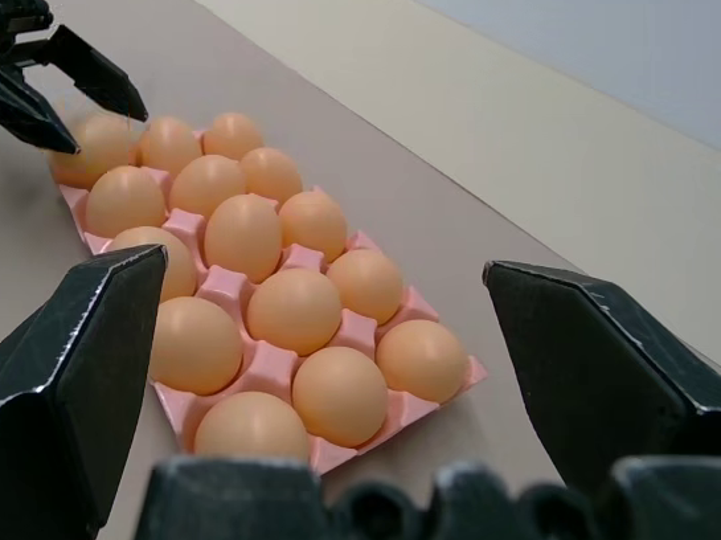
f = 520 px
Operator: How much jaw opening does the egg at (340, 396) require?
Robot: 1.6 inches
